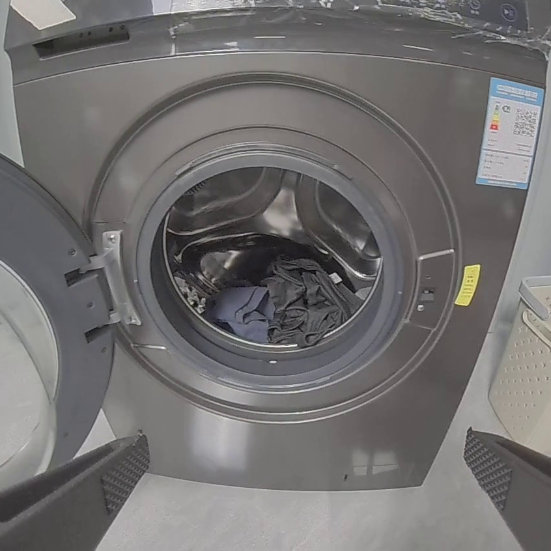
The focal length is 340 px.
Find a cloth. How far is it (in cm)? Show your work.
Pixel: (241, 309)
Edge pixels: (208, 304), (274, 317)
Size in pixels = √((274 - 208)² + (317 - 304)²) = 67 px
Actual size ≈ 12.2 cm
Depth = focal length · actual size / size in pixels = 340 · 12.2 / 67 = 61.9 cm
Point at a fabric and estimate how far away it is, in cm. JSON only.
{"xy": [310, 306], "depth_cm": 59.7}
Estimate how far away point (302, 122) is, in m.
0.315
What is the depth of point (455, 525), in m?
0.512
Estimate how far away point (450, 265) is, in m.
0.372
